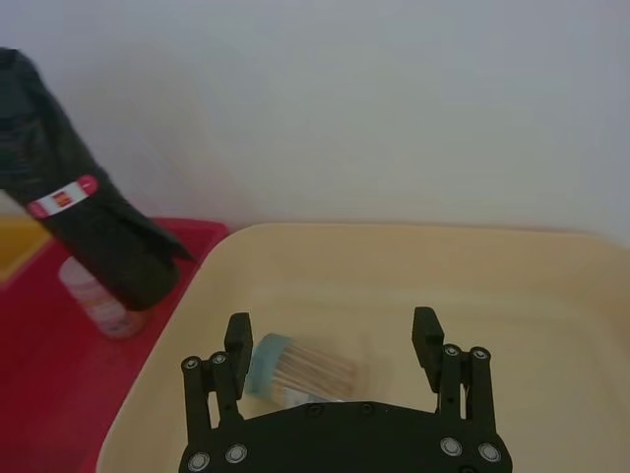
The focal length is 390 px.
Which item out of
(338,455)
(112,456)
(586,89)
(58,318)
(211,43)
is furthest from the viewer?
(58,318)

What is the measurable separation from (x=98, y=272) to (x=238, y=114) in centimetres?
16.4

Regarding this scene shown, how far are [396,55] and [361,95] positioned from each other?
37mm

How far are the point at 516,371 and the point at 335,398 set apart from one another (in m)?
0.15

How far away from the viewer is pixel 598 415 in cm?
27.9

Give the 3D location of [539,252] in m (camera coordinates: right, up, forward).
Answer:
(0.191, -0.014, 0.329)

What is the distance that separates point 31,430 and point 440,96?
1.329 feet

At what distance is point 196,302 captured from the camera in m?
0.31

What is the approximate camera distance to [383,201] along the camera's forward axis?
1.142 feet

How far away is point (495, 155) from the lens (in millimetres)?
296

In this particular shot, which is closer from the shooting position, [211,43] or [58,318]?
[211,43]

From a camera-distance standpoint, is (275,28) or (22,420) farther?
(22,420)

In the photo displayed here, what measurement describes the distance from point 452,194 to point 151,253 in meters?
0.24

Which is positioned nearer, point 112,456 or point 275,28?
point 112,456

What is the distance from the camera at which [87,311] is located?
33.7 cm

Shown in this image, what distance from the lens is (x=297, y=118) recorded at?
312 millimetres

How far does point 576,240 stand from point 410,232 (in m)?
0.13

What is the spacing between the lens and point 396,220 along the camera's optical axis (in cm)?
35.8

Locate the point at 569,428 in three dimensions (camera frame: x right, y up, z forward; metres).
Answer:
(0.181, -0.137, 0.274)

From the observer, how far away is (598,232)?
319mm

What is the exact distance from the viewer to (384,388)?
0.31 metres

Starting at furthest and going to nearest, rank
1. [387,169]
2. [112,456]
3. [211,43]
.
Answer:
[387,169] → [211,43] → [112,456]

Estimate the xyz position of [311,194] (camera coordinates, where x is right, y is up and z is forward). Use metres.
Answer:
(-0.005, 0.039, 0.360)
